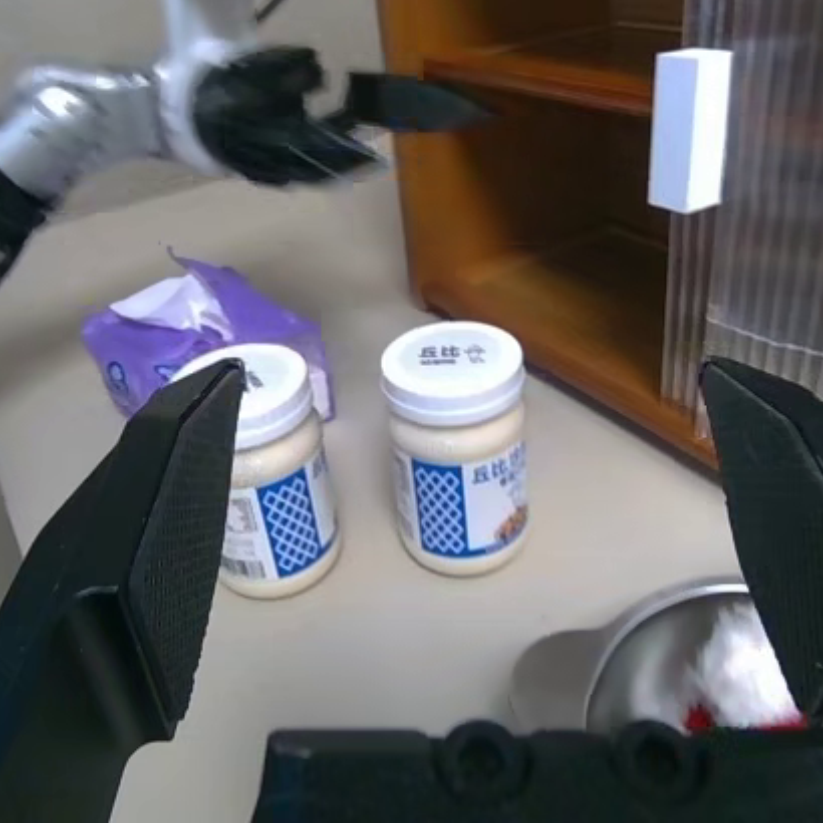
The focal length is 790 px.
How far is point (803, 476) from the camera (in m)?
0.080
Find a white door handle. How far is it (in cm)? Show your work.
Position in the image: (691, 131)
Endpoints: (685, 214), (694, 49)
Apparent size = √((694 - 685)² + (214 - 49)²) = 165 px
Actual size ≈ 5.7 cm
Distance = focal length · actual size / apparent size = 790 · 5.7 / 165 = 27.3 cm
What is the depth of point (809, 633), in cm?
7.7
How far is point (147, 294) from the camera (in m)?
0.419
